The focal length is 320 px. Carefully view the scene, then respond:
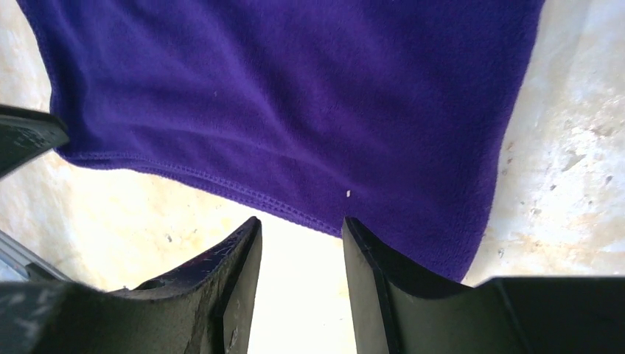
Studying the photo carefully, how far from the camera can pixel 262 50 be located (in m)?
0.173

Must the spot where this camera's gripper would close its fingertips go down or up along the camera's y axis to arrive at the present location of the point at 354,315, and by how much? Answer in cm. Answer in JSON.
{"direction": "down", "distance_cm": 2.9}

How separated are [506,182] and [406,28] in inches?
3.21

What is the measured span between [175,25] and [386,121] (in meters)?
0.146

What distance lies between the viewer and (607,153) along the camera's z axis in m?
0.122

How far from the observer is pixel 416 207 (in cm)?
16.1

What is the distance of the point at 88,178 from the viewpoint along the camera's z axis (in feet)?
1.089

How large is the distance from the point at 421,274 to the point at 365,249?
0.023 m

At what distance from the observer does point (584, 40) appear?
0.378 feet

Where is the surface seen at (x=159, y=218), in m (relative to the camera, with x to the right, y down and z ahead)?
(-0.140, 0.036, 0.291)

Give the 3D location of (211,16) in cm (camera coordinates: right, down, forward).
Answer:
(-5.7, -9.2, 17.9)

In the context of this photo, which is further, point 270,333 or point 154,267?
point 154,267

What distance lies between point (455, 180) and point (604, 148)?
0.055 m

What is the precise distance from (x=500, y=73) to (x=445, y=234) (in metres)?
0.077

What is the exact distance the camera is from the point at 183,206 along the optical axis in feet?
0.874

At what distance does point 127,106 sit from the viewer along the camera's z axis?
23.5 centimetres

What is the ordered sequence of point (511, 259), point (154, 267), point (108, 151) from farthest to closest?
point (154, 267)
point (108, 151)
point (511, 259)

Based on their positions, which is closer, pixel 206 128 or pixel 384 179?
pixel 384 179

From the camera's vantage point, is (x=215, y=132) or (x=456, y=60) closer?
(x=456, y=60)

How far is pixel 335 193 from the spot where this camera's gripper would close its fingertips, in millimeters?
39

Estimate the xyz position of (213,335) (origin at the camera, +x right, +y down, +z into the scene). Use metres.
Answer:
(-0.023, 0.036, 0.073)

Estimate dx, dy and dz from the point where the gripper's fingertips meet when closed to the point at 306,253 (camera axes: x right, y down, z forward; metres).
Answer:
(0.000, 0.030, 0.067)

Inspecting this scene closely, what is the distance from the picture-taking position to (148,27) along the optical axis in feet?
0.669

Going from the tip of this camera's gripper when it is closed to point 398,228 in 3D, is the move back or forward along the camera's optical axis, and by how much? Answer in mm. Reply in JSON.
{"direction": "forward", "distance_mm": 21}

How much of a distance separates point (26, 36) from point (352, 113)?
343 mm

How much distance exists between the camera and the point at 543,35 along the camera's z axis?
0.120 metres

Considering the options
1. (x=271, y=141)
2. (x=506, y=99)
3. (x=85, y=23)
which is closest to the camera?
(x=506, y=99)
